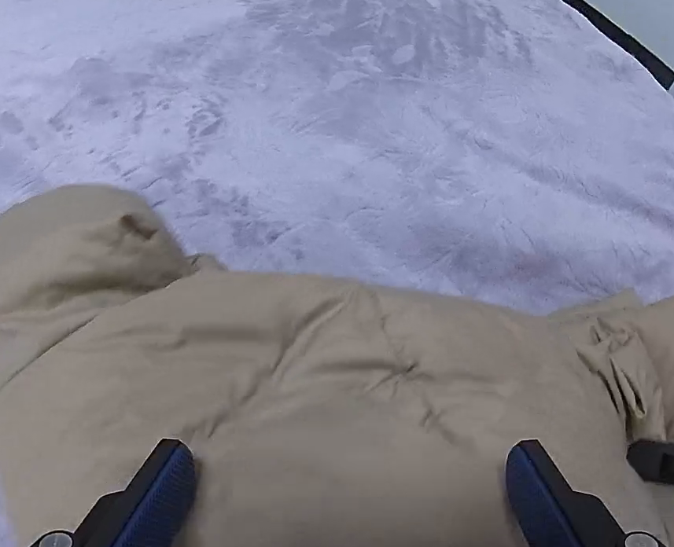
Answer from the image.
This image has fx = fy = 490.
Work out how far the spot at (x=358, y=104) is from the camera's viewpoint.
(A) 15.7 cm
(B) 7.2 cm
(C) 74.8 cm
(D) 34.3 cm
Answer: (D)
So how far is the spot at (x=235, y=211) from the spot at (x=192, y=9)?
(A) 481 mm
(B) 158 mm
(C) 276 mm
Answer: (C)
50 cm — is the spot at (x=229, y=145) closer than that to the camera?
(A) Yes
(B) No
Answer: (A)
